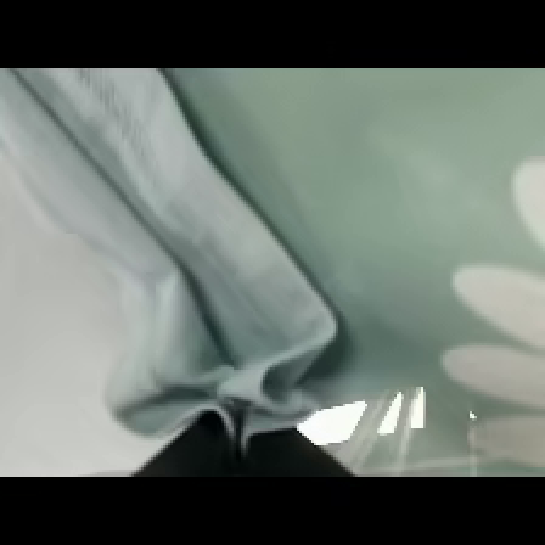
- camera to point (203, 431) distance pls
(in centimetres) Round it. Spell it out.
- sixteen centimetres
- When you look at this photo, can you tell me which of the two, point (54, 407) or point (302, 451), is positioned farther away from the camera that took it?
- point (54, 407)
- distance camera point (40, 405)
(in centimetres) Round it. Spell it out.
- twenty-nine centimetres
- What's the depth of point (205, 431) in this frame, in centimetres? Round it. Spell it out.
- sixteen centimetres
